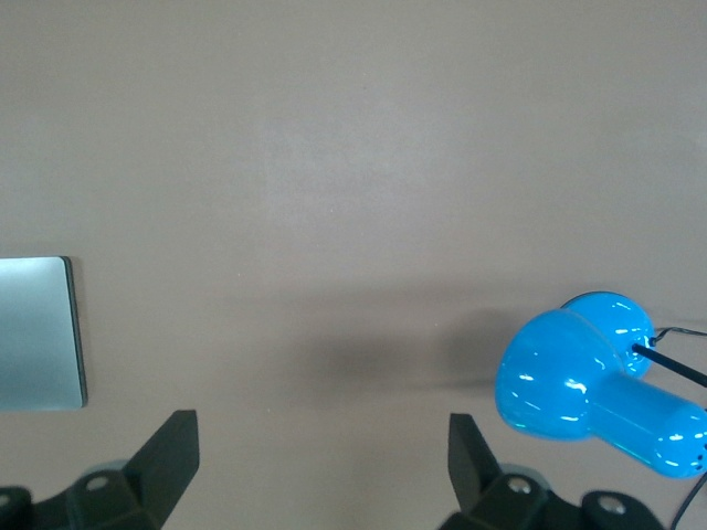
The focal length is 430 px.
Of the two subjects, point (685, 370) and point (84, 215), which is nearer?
point (685, 370)

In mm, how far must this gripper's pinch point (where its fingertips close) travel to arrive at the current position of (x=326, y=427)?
454

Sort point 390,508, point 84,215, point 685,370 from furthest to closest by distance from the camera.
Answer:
point 390,508, point 84,215, point 685,370

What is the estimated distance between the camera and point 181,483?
13.4 centimetres

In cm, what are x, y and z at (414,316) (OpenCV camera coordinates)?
(7.7, 6.6, 56.6)

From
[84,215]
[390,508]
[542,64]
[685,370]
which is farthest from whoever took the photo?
[390,508]

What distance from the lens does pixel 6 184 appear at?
1.829 ft

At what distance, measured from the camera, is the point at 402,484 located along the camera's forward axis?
23.41 inches

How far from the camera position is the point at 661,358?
492 millimetres

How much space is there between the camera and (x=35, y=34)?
0.54m

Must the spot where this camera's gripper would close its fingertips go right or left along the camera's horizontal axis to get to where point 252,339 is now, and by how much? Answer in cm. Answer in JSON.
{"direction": "left", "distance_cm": 12.9}

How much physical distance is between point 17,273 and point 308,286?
0.39 metres

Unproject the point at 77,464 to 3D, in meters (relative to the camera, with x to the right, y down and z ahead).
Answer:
(-0.396, 0.281, 0.602)

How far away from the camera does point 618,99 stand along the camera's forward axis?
52.6 cm

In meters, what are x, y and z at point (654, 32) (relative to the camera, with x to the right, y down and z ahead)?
(0.363, -0.285, 0.516)

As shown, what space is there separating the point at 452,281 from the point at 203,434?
40.2cm

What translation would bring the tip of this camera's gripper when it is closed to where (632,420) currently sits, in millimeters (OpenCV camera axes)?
(202, 47, 129)

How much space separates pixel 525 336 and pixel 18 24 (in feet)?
2.28

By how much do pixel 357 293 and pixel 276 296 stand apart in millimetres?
107

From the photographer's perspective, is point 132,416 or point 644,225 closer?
point 644,225

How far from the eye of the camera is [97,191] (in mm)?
556

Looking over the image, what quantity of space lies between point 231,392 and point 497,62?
0.55 meters

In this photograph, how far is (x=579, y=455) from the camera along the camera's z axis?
1.918 ft

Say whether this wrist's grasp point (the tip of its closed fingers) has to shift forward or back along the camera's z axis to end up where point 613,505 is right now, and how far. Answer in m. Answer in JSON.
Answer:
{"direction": "back", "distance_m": 0.070}

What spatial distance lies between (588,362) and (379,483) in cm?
38.0

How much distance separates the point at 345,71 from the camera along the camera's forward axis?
0.53 meters

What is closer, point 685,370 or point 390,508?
point 685,370
